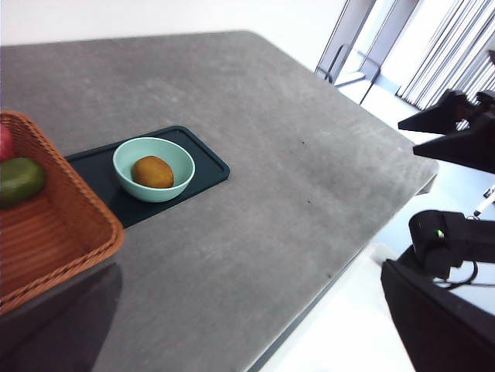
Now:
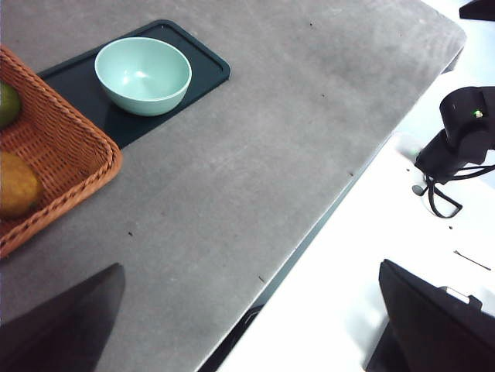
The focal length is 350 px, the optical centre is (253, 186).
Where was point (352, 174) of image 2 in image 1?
[330, 276]
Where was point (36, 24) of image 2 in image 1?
[70, 117]
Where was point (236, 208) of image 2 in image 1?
[218, 297]
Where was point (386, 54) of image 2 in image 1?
[367, 173]
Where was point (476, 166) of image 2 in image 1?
[442, 280]
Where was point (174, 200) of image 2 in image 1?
[162, 282]
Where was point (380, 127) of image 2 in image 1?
[359, 236]
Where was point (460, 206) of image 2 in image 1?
hidden
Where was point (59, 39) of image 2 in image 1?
[88, 131]
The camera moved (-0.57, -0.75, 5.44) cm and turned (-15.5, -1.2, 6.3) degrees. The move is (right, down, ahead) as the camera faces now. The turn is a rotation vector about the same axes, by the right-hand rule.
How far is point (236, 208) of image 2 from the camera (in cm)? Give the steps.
In image 1: (218, 297)
Lens distortion: small
With the camera's turn undone = (218, 297) rotated by (15.5, 1.2, -6.3) degrees = (234, 201)
Parallax in y = 201 - 208 = -7 px, too small to triangulate
Depth ≈ 44.8 cm
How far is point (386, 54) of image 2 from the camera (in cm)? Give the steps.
In image 1: (367, 173)
Lens distortion: small
With the camera's turn undone = (367, 173) rotated by (15.5, 1.2, -6.3) degrees = (374, 61)
Parallax in x = 374 - 386 = -12 px
Pixels from centre = 374 - 253 = 121 px
Depth = (focal length * move right - pixels from centre * move ahead) / parallax = (350 * (-0.57) - 121 * 5.44) / (-12) = (-199.5 - 658.24) / (-12) = -857.74 / (-12) = 71.5 cm
